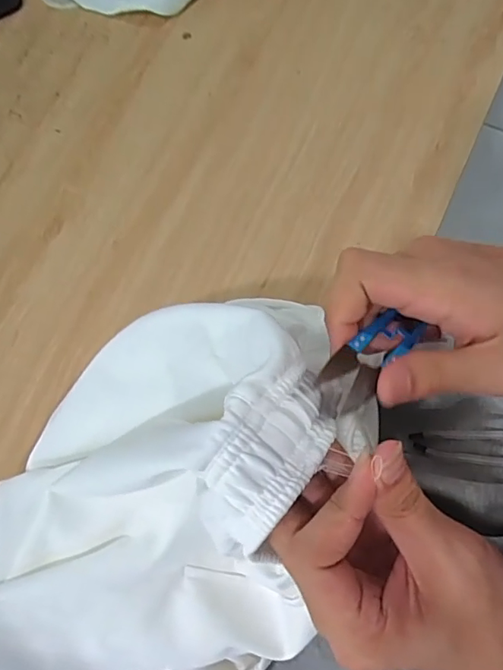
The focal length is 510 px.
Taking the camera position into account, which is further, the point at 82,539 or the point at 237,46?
the point at 237,46

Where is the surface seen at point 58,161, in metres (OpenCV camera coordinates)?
(-0.206, -0.186, 0.570)

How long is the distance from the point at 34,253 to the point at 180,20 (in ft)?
1.045

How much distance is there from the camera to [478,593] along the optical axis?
8.09 inches

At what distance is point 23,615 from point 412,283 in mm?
391

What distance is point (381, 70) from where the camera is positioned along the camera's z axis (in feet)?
1.892

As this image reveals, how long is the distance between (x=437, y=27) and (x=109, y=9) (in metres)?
0.381

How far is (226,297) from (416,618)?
1.151ft

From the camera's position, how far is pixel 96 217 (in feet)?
1.786

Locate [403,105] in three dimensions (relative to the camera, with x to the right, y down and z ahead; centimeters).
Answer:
(16.5, -24.7, 56.2)

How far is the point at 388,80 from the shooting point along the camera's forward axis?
1.885 feet

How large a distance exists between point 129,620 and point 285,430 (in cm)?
25.3

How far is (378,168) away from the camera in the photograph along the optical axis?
1.765 feet

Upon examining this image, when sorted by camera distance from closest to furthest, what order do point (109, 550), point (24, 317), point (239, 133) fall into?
point (109, 550), point (24, 317), point (239, 133)

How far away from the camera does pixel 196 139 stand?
573 millimetres

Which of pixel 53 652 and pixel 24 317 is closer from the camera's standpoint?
pixel 53 652

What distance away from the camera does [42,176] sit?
1.851ft

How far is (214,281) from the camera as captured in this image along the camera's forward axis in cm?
51.6

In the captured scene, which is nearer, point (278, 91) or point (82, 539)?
point (82, 539)

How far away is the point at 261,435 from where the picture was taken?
0.226 metres

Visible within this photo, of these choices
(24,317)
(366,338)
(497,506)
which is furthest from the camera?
(24,317)

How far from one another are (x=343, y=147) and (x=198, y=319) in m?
0.313

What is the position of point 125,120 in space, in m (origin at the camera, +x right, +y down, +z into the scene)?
(-0.137, -0.234, 0.581)
